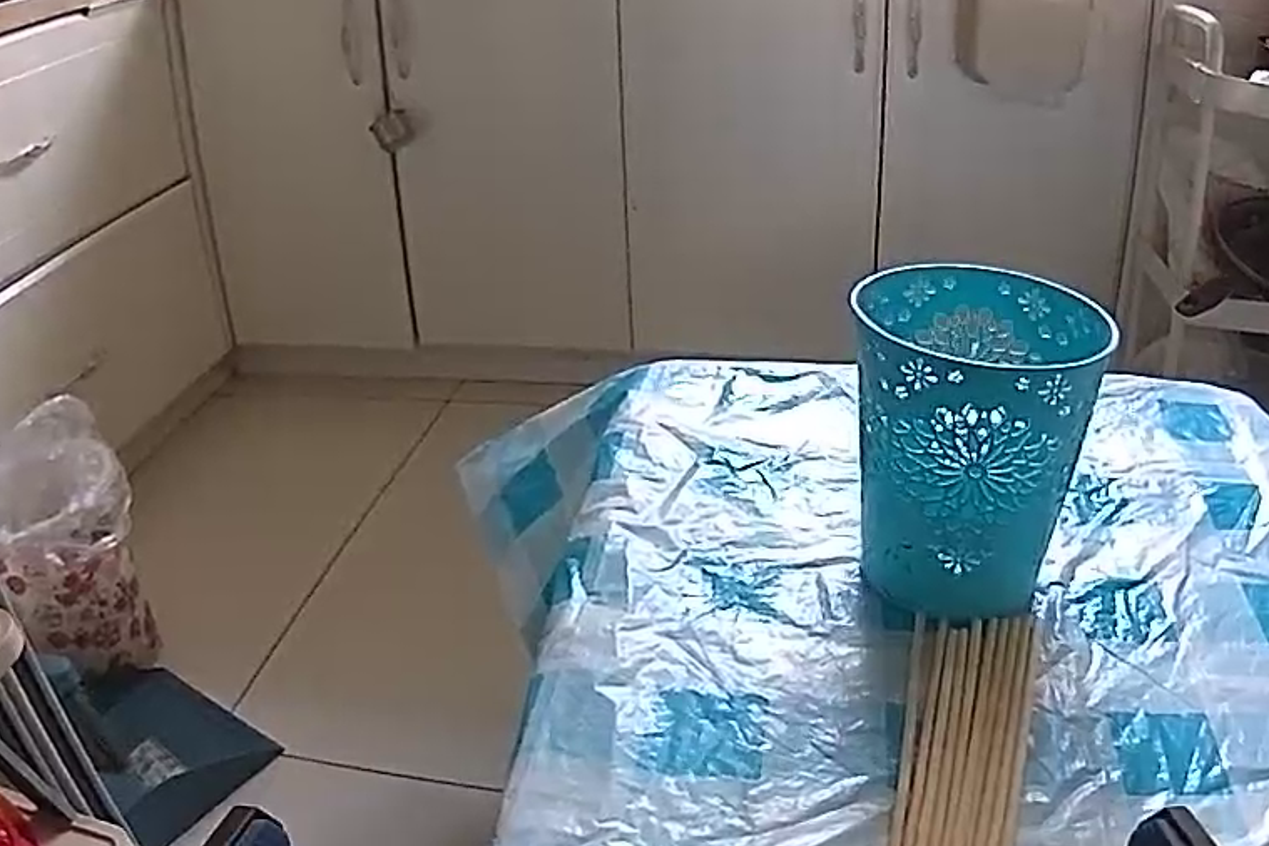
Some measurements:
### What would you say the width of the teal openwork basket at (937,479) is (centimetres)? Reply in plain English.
The true width of the teal openwork basket at (937,479) is 11.0 centimetres.

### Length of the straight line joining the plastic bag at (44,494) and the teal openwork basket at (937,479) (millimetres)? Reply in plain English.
The Euclidean distance from the plastic bag at (44,494) to the teal openwork basket at (937,479) measures 956 millimetres.

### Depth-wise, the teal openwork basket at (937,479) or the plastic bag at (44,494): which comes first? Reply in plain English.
Weighing the teal openwork basket at (937,479) against the plastic bag at (44,494) for camera distance, the nearer is the teal openwork basket.

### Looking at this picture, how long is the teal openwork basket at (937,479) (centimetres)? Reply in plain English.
At full length, the teal openwork basket at (937,479) measures close to 19.0 centimetres.

